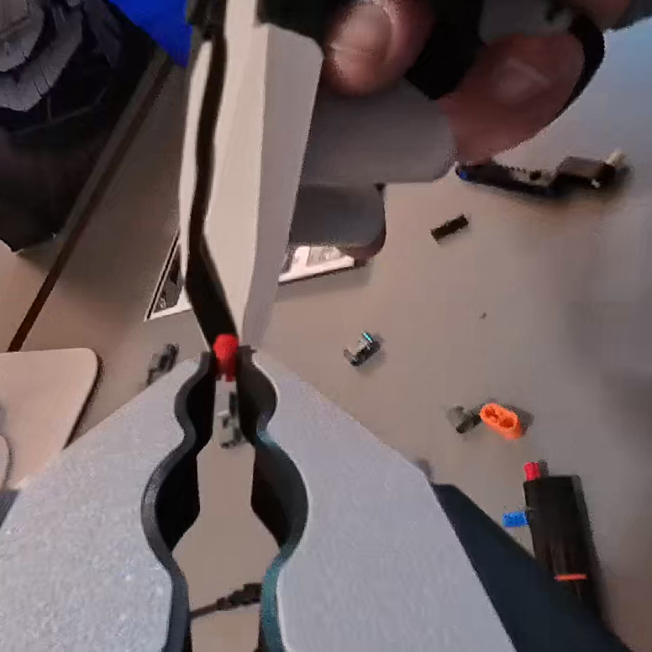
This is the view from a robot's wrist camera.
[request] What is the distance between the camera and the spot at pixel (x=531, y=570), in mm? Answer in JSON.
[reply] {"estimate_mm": 83}
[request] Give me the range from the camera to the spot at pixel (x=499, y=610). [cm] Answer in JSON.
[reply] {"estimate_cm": 7.6}
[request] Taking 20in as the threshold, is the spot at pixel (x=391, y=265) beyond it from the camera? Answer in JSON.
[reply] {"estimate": false}
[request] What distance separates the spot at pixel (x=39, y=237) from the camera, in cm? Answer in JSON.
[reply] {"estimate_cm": 59.1}
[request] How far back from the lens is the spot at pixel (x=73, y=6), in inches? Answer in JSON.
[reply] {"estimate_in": 24.1}
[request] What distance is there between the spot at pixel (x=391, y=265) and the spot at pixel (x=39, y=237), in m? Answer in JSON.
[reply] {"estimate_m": 0.382}
